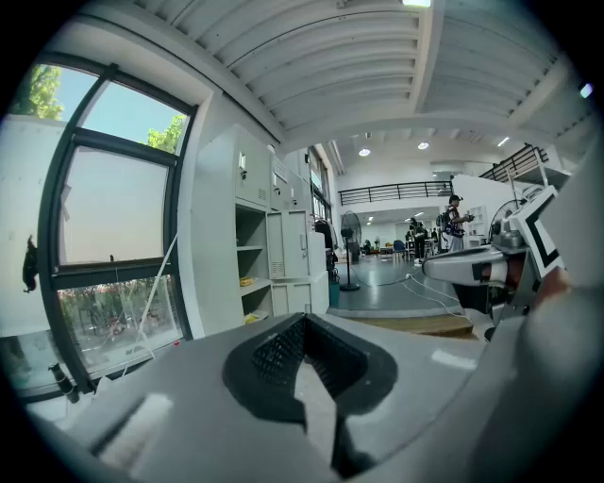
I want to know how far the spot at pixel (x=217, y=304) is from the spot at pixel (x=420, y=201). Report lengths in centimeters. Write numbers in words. Six hundred sixty-nine centimetres.
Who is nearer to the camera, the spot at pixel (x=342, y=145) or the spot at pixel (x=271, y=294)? The spot at pixel (x=271, y=294).
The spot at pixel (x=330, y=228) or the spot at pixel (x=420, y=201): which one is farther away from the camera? The spot at pixel (x=420, y=201).
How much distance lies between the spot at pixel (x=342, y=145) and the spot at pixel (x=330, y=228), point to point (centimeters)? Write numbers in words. Four hundred eighteen centimetres.
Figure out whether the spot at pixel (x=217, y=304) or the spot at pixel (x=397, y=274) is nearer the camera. The spot at pixel (x=217, y=304).
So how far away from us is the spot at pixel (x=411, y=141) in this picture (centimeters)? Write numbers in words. Four hundred thirty-one centimetres.
